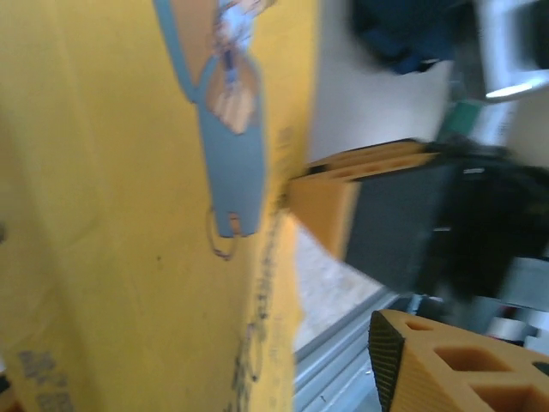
- Check if pixel (414, 130) is closer to camera than the yellow cover @ (128, 215). Format: JSON
- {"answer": false}
- In this picture, how far from the camera is pixel (44, 21) (centimeters)? Format: JSON
- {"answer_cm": 8.0}
- How far does the yellow cover @ (128, 215) sit from pixel (414, 130) (centimeters)? Format: JSON
- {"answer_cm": 29.6}
- Let me check the distance from pixel (375, 265) to pixel (322, 209). Use centimeters. Format: JSON
- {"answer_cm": 3.2}
